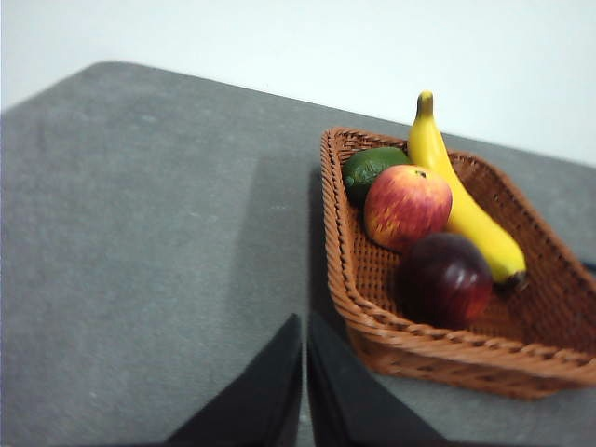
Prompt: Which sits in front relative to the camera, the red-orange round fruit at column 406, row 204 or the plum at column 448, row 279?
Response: the plum

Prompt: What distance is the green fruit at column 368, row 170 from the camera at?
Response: 0.390 metres

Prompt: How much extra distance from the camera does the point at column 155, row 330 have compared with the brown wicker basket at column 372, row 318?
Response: 0.037 metres

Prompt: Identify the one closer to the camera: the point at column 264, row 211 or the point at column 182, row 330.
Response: the point at column 182, row 330

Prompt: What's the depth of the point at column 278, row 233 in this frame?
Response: 0.370 metres

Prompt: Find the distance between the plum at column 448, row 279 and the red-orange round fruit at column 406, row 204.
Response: 0.080 metres

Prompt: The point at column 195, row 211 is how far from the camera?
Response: 0.368 metres

